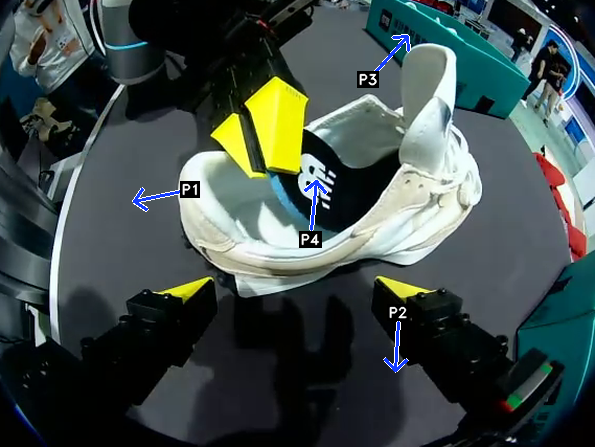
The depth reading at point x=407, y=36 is 11.4 inches.
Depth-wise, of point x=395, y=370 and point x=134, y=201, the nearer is point x=395, y=370.
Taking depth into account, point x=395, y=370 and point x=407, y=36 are 21.7 inches apart.
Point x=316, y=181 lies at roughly 4.8 inches from the camera.
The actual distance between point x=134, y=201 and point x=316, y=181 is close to 8.7 inches.
